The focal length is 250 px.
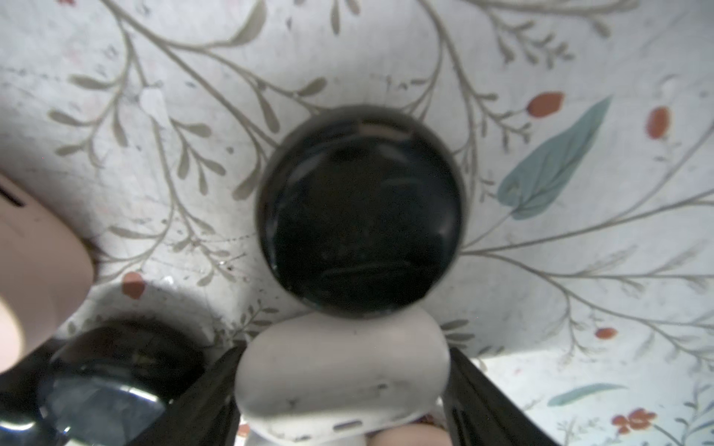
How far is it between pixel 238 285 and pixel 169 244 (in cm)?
2.4

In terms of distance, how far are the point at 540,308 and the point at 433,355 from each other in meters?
0.046

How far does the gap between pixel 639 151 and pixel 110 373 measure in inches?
6.32

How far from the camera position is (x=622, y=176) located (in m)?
0.071

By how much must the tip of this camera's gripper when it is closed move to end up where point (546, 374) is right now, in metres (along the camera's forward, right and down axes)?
(0.008, 0.082, 0.010)

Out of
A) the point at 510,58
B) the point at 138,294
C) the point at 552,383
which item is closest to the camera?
the point at 510,58

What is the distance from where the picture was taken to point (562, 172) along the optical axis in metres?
0.070

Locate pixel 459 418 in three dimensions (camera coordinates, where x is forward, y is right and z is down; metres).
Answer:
(0.083, 0.038, 0.062)

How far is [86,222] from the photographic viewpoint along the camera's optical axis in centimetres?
7.3

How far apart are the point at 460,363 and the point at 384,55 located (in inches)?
3.47

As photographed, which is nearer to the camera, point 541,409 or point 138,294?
point 138,294

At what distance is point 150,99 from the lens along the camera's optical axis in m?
0.061

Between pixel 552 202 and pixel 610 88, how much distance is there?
0.029 m

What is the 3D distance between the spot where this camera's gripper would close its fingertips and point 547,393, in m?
0.090

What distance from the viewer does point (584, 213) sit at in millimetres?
75

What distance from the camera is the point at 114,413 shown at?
0.076 meters

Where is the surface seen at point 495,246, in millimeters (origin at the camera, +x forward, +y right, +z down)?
(79, 47, 8)

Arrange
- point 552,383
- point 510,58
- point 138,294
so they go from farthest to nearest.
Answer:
point 552,383 → point 138,294 → point 510,58

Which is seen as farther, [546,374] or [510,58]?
[546,374]

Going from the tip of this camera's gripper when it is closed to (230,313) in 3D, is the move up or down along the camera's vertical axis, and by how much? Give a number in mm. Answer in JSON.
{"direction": "up", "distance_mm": 20}

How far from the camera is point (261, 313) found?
88 millimetres

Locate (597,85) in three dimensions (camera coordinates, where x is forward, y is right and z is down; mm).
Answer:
(62, 62, -31)

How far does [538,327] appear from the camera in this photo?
0.092 metres

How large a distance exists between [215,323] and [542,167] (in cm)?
11.4

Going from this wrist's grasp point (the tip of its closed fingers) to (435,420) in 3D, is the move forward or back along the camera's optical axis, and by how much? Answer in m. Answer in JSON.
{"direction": "forward", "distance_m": 0.019}

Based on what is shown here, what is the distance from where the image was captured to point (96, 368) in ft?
0.239

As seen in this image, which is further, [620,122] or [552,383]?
[552,383]
